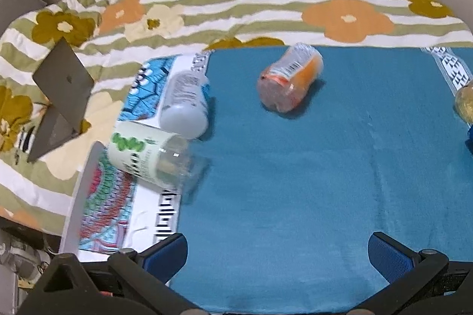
farther from camera (the pale grey cup at (187,100) vs the flowered striped cover at (283,4))	The flowered striped cover.
the orange cup at (291,81) measured width	5.6cm.
the green-dotted white cup at (149,155) camera distance	26.5cm.
closer one (the grey laptop at (62,98), the teal cloth at (302,181))	The teal cloth.
